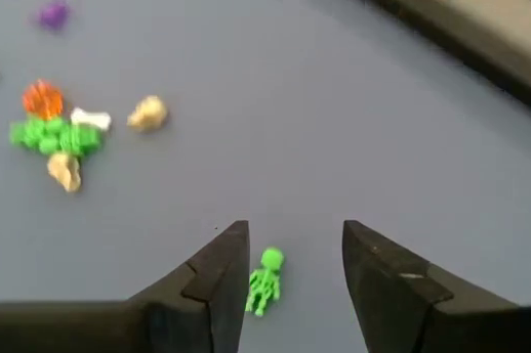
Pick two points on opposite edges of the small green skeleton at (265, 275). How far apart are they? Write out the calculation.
Actual size ~ 3.5 cm
Edge pixels: (260, 316), (270, 248)
Size in pixels = sqrt((270 - 260)**2 + (316 - 248)**2) = 69 px
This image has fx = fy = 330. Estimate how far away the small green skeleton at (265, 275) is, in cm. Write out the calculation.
Depth = focal length * actual size / size in pixels = 330 * 3.5 / 69 = 16.7 cm
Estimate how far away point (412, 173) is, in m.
0.192
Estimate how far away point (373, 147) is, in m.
0.198
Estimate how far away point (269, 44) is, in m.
0.225
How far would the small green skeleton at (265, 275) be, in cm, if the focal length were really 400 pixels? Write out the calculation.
Depth = focal length * actual size / size in pixels = 400 * 3.5 / 69 = 20.3 cm
